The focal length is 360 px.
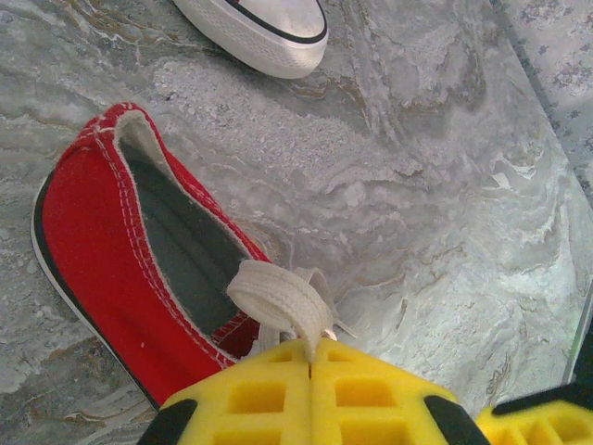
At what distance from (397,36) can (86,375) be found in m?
0.367

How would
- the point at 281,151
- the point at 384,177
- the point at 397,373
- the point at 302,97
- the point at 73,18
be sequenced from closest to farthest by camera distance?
the point at 397,373, the point at 73,18, the point at 281,151, the point at 302,97, the point at 384,177

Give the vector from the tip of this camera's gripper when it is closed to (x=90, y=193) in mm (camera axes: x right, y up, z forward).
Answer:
(-67, 44, 19)

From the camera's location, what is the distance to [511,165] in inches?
16.90

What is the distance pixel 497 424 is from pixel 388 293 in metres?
0.126

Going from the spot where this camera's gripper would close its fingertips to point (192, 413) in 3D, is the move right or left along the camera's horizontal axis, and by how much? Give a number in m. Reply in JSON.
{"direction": "left", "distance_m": 0.019}

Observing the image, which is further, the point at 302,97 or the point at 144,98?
the point at 302,97

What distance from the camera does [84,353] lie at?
0.149 metres

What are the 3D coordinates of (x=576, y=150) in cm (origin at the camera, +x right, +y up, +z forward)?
(46.2, 12.1, 60.2)

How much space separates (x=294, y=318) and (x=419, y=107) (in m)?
0.319

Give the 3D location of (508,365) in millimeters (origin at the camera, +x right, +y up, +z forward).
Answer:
(187, -128, 324)

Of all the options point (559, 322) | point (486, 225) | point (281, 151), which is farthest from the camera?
point (559, 322)

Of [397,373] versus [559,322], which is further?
[559,322]

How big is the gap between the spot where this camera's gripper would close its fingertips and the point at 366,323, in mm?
157

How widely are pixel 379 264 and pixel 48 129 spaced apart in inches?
8.26

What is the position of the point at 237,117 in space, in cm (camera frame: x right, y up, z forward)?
(-3.9, 6.5, 22.2)

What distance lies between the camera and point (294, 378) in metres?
0.071

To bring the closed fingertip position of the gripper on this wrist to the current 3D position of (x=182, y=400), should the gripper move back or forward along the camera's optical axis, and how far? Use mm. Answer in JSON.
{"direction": "back", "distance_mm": 29}

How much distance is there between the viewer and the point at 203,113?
0.685 feet

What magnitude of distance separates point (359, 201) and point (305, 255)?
0.066 metres

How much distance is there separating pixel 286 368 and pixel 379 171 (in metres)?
0.233

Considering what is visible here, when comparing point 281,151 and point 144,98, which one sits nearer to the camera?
point 144,98

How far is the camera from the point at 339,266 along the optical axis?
0.787ft

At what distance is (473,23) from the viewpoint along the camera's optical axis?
1.536 feet

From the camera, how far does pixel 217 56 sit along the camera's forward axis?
8.83 inches

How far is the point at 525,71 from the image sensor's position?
59.3 cm

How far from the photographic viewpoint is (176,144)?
195 mm
